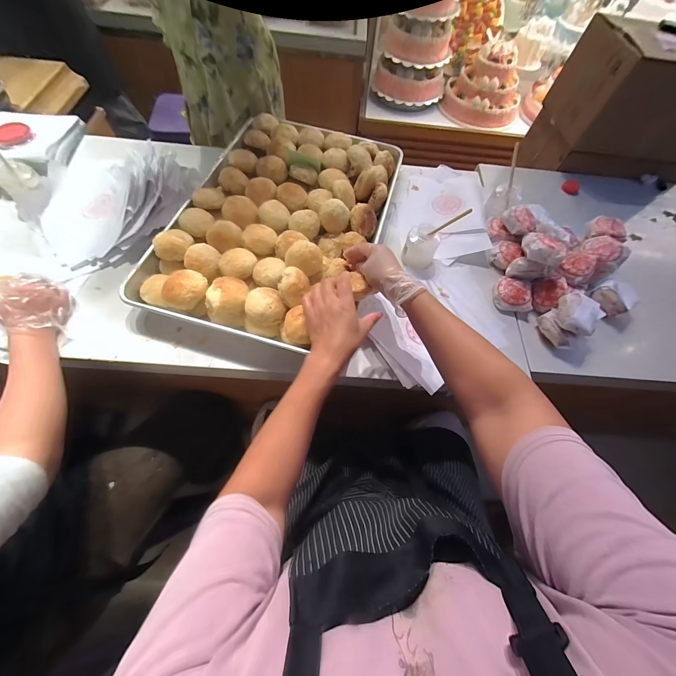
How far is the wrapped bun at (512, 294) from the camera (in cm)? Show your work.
Endpoints: (492, 294), (532, 294)
Real span ≈ 8.0 cm
Apparent span = 532 − 492 = 40 px
Focal length ≈ 290 px
Distance from the camera = focal length × real span ÷ apparent span = 290 × 8.0 ÷ 40 = 58.0 cm
